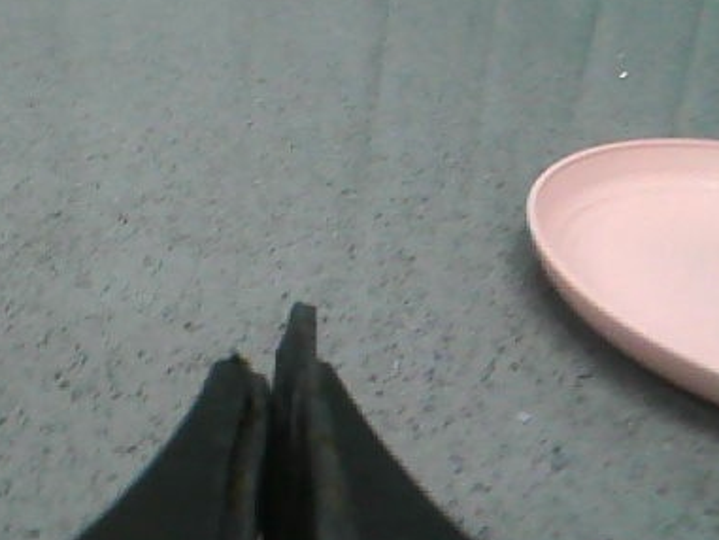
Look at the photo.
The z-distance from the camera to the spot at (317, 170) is 44.5 centimeters.
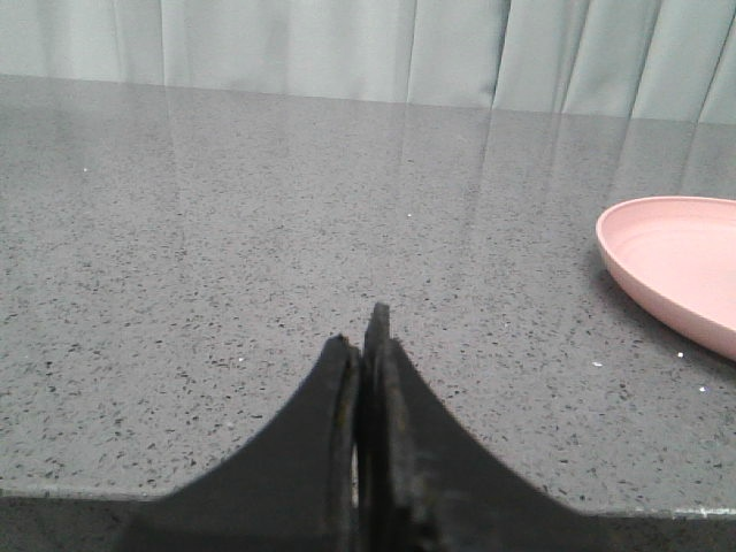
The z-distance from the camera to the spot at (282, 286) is 30.3 centimeters.
